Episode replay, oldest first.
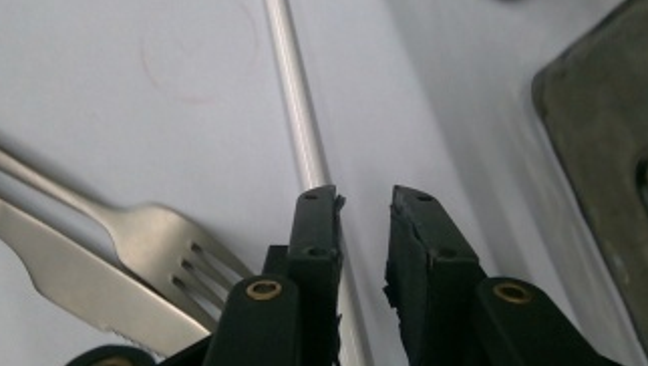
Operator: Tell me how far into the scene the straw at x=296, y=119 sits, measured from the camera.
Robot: approx. 139mm
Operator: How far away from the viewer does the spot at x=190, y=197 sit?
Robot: approx. 137mm
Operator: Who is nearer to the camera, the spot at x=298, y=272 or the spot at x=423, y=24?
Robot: the spot at x=298, y=272
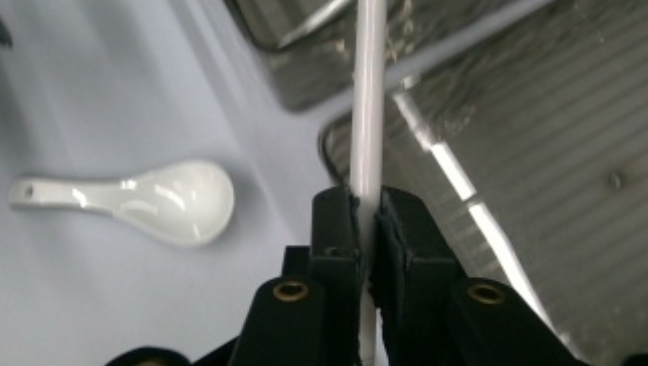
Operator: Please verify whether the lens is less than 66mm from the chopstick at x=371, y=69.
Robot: nope
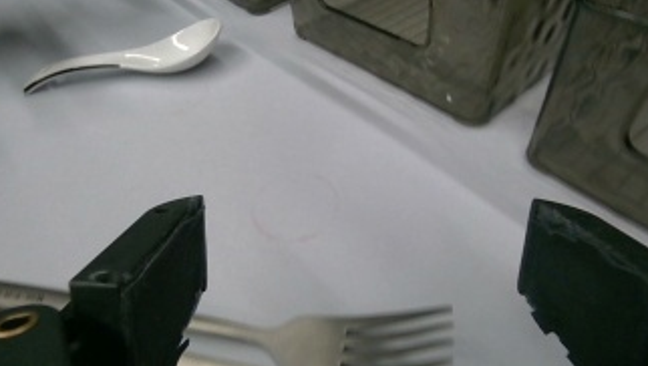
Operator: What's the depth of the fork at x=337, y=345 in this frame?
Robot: approx. 151mm
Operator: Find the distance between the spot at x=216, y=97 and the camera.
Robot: approx. 259mm
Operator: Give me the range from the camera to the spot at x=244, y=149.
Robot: approx. 225mm
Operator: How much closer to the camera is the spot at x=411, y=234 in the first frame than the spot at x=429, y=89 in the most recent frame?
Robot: 148mm
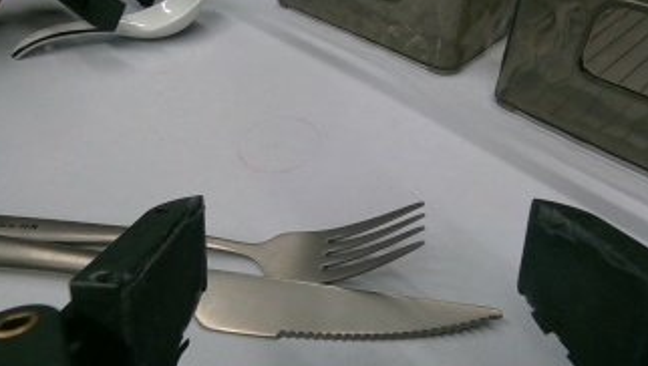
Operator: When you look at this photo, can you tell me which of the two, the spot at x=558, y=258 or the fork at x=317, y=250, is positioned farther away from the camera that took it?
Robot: the fork at x=317, y=250
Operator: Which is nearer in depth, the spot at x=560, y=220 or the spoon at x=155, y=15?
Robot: the spot at x=560, y=220
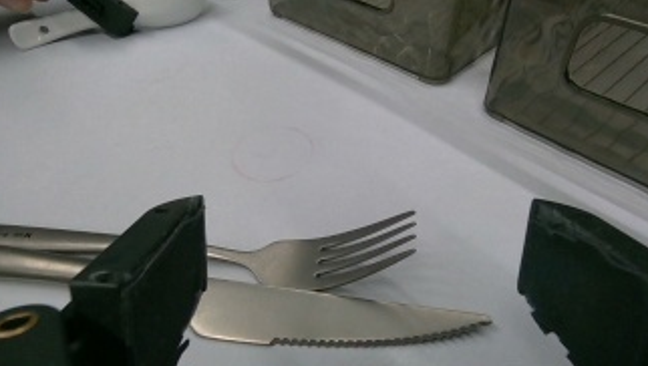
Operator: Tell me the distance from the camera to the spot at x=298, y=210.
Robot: approx. 183mm
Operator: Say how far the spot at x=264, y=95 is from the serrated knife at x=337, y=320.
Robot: approx. 142mm
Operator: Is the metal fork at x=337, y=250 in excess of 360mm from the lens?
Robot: nope
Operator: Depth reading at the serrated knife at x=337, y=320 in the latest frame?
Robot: approx. 146mm
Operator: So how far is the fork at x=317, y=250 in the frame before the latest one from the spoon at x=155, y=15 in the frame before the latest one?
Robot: approx. 215mm
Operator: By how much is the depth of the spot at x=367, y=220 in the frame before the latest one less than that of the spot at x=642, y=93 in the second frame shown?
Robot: 64mm
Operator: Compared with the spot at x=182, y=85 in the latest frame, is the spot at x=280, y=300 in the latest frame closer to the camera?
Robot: yep
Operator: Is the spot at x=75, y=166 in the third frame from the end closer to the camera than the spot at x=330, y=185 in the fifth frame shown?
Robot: nope
